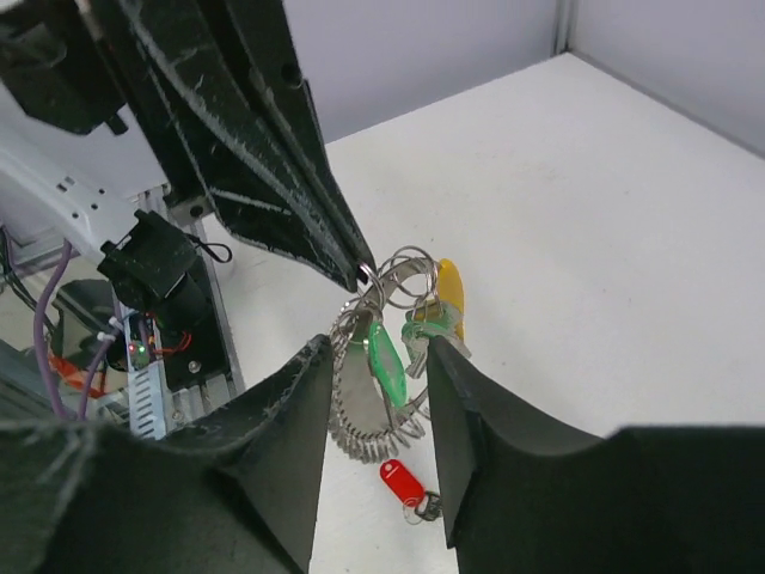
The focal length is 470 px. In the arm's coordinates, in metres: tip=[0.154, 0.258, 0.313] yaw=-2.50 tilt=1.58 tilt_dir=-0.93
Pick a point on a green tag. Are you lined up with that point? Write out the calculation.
Green tag: at (386, 364)
Going straight down, the gripper lands at: (438, 545)
Error right in the image ≈ -0.003 m
Error up in the image ≈ 0.015 m
Image right, in the arm's axes = (cos(yaw), sin(yaw)) = (cos(-2.50), sin(-2.50)) = (-0.801, -0.598)
Image up, in the arm's axes = (-sin(yaw), cos(yaw)) = (0.598, -0.801)
Move = error right * image right + error up * image up = -0.003 * (-0.801, -0.598) + 0.015 * (0.598, -0.801) = (0.011, -0.010) m
Target = tip + move = (0.154, 0.258) + (0.011, -0.010) = (0.165, 0.248) m
Distance to move = sqrt(0.011^2 + (-0.010)^2) = 0.015 m
Lined up (within 0.02 m)? 0.015 < 0.02, so yes
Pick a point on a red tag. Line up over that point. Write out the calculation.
Red tag: at (395, 472)
Going straight down, the gripper lands at: (438, 545)
Error right in the image ≈ -0.034 m
Error up in the image ≈ 0.058 m
Image right, in the arm's axes = (cos(yaw), sin(yaw)) = (cos(-2.50), sin(-2.50)) = (-0.801, -0.598)
Image up, in the arm's axes = (-sin(yaw), cos(yaw)) = (0.598, -0.801)
Move = error right * image right + error up * image up = -0.034 * (-0.801, -0.598) + 0.058 * (0.598, -0.801) = (0.062, -0.026) m
Target = tip + move = (0.154, 0.258) + (0.062, -0.026) = (0.216, 0.232) m
Distance to move = sqrt(0.062^2 + (-0.026)^2) = 0.067 m
Already lined up (within 0.02 m)? 0.067 >= 0.02, so no
